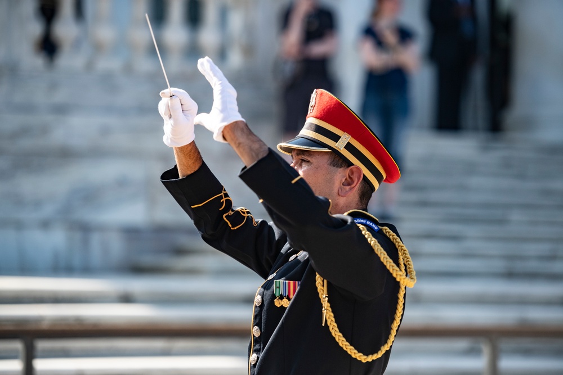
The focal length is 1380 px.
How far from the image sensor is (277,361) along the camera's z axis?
4.07m

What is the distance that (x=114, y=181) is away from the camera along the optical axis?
12266 millimetres

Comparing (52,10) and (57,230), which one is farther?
(52,10)

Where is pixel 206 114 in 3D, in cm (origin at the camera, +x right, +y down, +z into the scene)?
(-21, -20, 384)

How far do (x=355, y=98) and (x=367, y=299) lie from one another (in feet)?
34.6

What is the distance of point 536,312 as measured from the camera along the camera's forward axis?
10727mm

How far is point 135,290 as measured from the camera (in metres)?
10.3

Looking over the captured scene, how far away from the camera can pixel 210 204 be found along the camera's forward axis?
4.51 meters

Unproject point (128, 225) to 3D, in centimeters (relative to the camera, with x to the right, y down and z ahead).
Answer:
(-134, 33, 1205)

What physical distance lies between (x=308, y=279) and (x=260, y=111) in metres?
10.7

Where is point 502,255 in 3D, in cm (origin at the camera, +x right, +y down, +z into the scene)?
(196, 60, 1220)

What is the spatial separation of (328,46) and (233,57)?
88.5 inches

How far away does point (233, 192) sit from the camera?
1305cm

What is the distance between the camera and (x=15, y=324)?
20.2ft

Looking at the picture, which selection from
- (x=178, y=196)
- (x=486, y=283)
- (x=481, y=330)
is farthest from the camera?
(x=486, y=283)

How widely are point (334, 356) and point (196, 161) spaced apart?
2.76ft

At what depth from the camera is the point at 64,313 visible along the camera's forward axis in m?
9.49

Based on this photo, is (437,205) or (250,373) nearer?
(250,373)

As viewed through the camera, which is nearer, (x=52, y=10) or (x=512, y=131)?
(x=52, y=10)

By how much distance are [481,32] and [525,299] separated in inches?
338

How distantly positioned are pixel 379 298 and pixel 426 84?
14.9 metres

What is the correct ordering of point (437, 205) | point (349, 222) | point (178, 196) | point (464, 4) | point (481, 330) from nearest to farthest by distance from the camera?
point (349, 222) → point (178, 196) → point (481, 330) → point (437, 205) → point (464, 4)

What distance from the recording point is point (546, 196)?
14.4m
